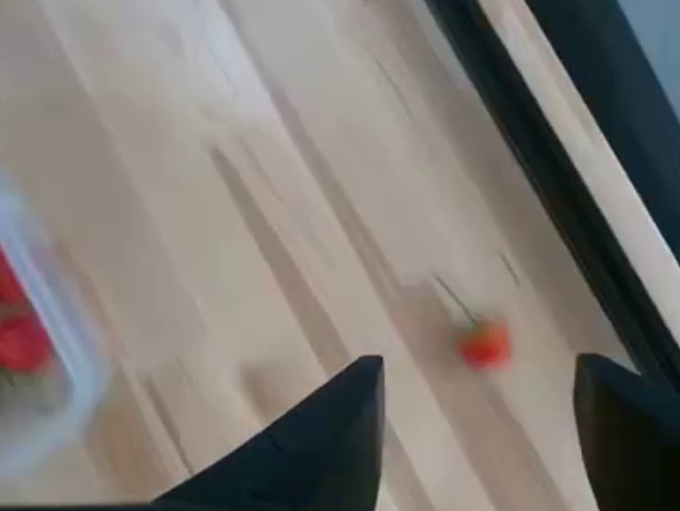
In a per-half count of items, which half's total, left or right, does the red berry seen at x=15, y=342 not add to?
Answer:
right
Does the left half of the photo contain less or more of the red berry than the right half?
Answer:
more
